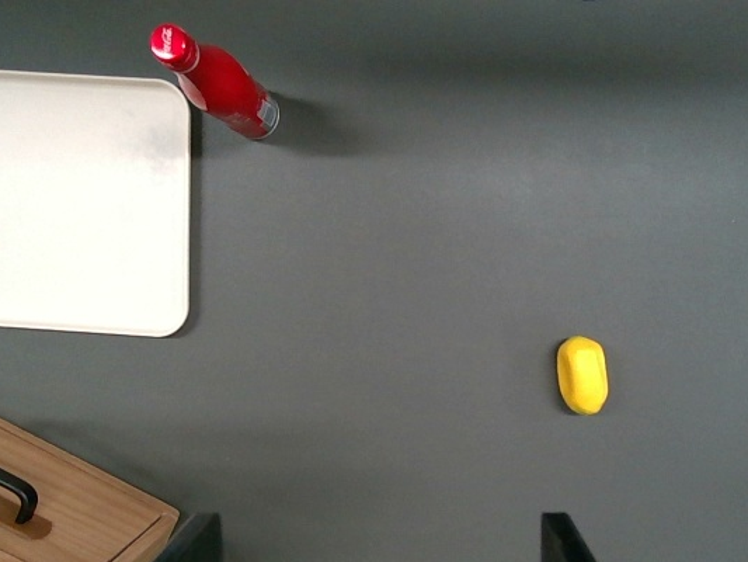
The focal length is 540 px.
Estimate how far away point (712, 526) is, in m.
0.606
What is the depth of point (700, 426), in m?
0.591
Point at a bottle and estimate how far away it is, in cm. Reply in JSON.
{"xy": [214, 80], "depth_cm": 42.9}
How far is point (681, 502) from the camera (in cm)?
60.2
